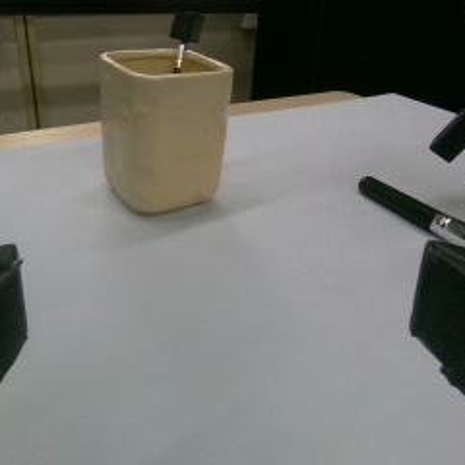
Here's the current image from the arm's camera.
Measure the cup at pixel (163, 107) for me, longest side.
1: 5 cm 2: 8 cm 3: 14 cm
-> 3
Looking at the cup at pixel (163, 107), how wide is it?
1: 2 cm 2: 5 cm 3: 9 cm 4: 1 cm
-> 3
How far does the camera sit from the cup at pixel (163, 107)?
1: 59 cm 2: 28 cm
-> 2
